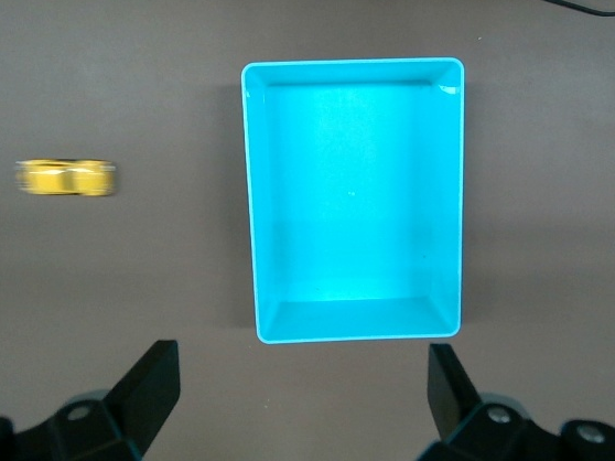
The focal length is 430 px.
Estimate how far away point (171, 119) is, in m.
0.549
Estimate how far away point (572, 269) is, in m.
0.588
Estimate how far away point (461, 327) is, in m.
0.598
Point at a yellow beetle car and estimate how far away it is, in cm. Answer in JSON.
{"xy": [40, 177], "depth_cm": 55.4}
